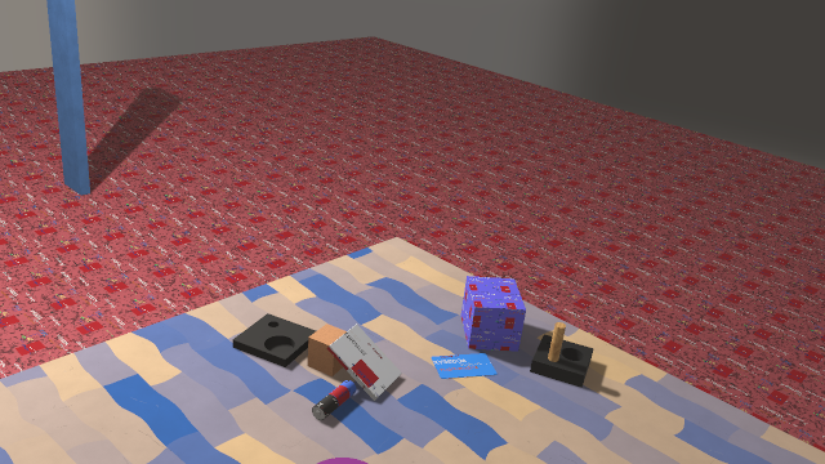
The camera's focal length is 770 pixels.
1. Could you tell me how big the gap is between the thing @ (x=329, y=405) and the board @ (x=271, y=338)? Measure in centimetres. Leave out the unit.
9
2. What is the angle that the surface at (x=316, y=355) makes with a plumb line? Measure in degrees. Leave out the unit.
0
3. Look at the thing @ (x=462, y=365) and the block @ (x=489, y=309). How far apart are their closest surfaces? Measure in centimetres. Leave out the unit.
1
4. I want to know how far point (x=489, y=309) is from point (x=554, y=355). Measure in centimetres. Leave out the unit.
11
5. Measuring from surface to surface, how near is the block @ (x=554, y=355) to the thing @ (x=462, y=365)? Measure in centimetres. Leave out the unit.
5
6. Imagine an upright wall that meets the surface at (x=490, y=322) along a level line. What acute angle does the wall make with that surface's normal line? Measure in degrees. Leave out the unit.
90
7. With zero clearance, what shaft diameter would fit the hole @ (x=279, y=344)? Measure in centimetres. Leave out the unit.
4
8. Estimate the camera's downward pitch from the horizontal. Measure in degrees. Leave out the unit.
25
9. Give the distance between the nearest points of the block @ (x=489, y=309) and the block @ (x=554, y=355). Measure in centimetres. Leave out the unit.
3
